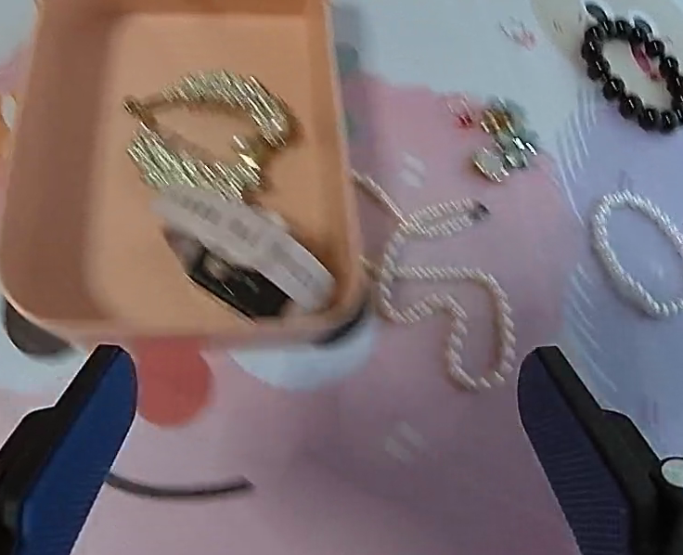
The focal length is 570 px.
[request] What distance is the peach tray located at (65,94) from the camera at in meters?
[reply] 0.227 m
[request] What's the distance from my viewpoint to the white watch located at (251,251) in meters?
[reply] 0.175 m
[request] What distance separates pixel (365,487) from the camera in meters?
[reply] 0.214 m
